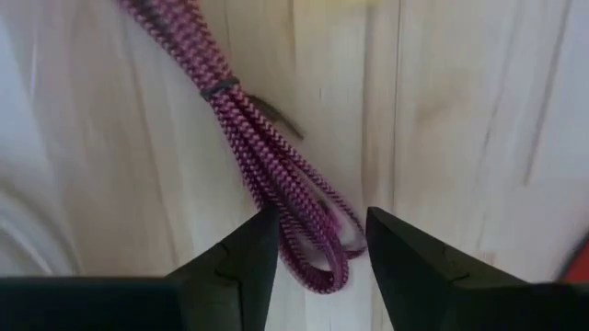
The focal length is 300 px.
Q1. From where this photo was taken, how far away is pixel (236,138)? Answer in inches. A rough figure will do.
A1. Roughly 4 inches from the viewpoint.

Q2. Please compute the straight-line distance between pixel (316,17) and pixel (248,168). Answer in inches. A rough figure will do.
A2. Best guess: 2 inches.

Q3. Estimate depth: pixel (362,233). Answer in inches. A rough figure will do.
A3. Its depth is about 5 inches.

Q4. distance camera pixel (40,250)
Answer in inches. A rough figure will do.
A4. 4 inches from the camera.

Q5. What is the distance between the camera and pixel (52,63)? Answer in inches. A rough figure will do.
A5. Pixel (52,63) sits about 4 inches away.

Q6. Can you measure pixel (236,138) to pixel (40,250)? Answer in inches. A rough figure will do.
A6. Roughly 3 inches.

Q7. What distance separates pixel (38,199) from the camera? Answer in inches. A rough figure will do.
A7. Roughly 4 inches from the viewpoint.

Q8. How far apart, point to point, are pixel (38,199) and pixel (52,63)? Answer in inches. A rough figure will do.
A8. Around 2 inches, point to point.

